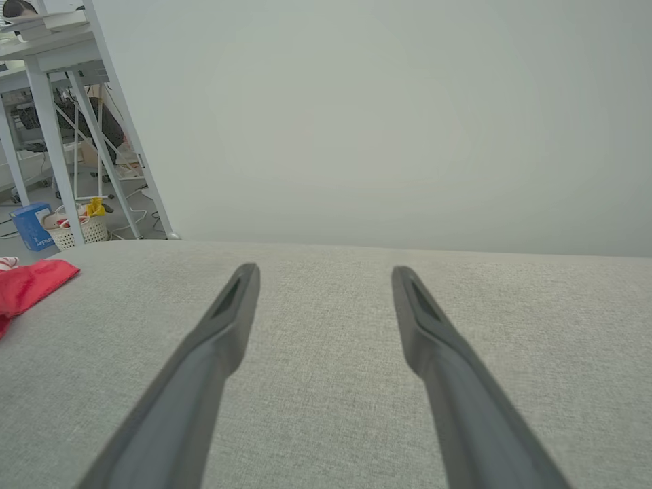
From where this photo was taken, how far away is the point at (21, 378)?
A) 29 cm
B) 91 cm
C) 52 cm
D) 162 cm
A
Looking at this photo, is the point at (424, 183) farther from the camera than the point at (347, 390)?
A) No
B) Yes
B
Does the point at (12, 84) fall at a range of less than 300 cm from the camera?
A) Yes
B) No
A
Guess how far the point at (600, 407) is from the lens.
A) 45 cm
B) 22 cm
C) 191 cm
D) 93 cm
B
What's the camera's distance to the point at (423, 101)?
A) 148 cm
B) 245 cm
C) 53 cm
D) 89 cm
C
